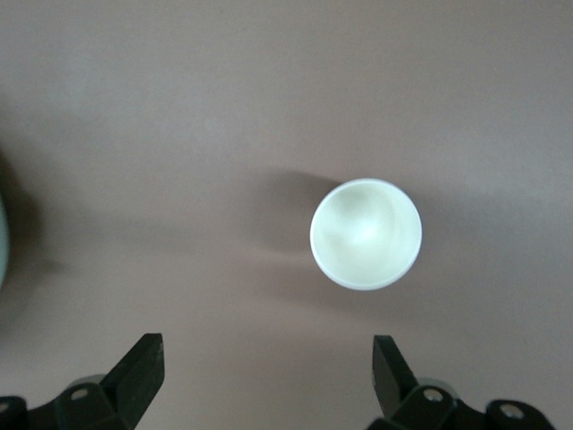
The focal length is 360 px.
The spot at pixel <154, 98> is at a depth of 31.2 cm.
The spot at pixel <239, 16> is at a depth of 30.1 cm.
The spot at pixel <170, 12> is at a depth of 30.1 cm.
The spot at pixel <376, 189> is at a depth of 27.7 cm.
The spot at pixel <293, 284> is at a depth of 33.9 cm.
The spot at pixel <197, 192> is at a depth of 32.5 cm.
